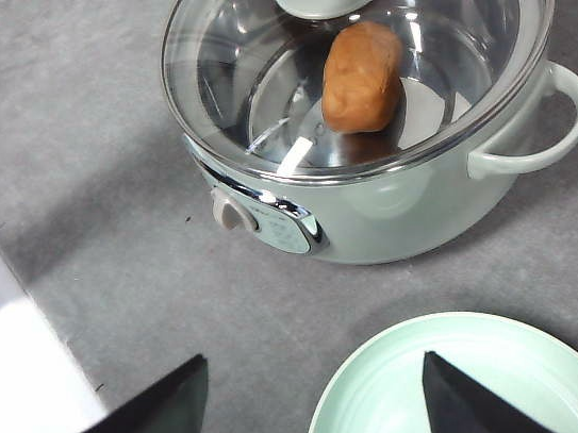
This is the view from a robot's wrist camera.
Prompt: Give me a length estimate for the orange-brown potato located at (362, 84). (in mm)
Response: 78 millimetres

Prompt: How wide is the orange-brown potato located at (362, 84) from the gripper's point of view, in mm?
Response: 52 millimetres

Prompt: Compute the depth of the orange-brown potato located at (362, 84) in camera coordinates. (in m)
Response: 0.327 metres

